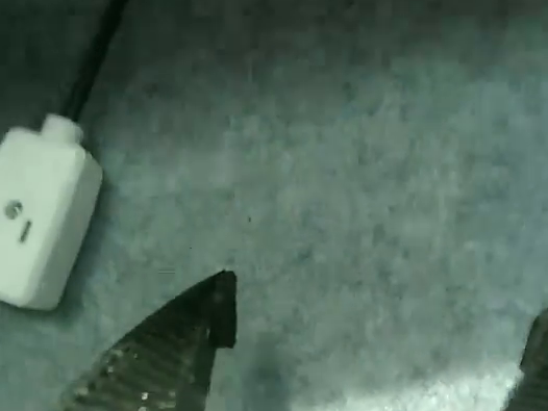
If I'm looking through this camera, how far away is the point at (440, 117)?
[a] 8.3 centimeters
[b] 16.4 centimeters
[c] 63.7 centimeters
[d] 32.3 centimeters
[b]
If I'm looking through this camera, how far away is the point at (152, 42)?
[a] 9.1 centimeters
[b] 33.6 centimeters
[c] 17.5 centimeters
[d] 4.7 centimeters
[c]
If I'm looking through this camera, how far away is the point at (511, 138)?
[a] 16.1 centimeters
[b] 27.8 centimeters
[a]
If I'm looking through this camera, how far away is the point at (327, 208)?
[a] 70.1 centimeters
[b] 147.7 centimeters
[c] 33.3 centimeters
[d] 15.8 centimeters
[d]
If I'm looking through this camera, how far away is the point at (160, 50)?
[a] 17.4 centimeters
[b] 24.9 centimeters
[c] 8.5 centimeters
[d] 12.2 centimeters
[a]
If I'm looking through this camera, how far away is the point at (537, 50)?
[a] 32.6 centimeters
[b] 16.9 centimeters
[b]
